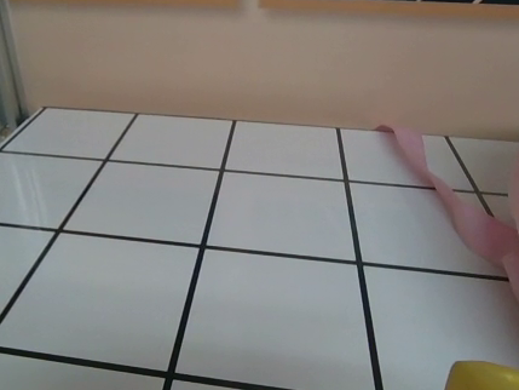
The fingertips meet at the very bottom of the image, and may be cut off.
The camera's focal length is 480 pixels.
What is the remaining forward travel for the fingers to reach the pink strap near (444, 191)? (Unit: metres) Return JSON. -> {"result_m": 0.260}
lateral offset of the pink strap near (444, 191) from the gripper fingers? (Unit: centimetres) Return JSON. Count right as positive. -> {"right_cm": 18.1}
